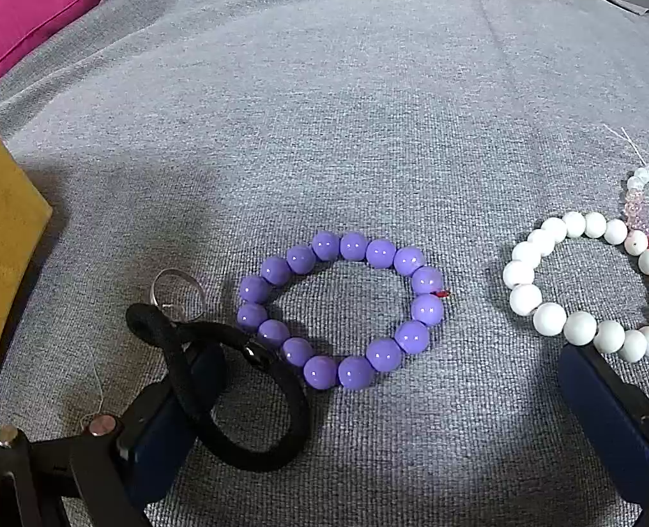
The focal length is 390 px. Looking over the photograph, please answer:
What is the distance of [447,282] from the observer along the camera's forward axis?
0.12 meters

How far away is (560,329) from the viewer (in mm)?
100

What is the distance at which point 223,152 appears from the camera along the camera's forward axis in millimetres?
164

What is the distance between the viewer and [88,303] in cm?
12.7

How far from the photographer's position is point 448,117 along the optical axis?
0.536ft

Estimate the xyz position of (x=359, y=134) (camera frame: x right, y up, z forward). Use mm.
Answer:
(14, 55, 161)

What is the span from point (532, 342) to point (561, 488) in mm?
44

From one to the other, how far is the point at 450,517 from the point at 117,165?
192mm

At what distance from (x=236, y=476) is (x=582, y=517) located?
92mm

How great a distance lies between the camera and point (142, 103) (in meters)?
0.20

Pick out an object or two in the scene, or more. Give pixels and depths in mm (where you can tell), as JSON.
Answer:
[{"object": "thin metal ring", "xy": [178, 293]}, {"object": "grey cloth", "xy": [389, 79], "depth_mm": 187}]

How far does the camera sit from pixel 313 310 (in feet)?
0.38

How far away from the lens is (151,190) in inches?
6.13

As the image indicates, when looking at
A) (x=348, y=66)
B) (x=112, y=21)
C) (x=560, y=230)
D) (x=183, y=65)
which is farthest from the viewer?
(x=112, y=21)

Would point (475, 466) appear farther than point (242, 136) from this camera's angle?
No

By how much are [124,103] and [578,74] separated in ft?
0.94

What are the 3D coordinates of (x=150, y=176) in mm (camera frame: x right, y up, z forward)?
(-79, 37, 161)

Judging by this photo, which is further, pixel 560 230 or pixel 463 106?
pixel 463 106
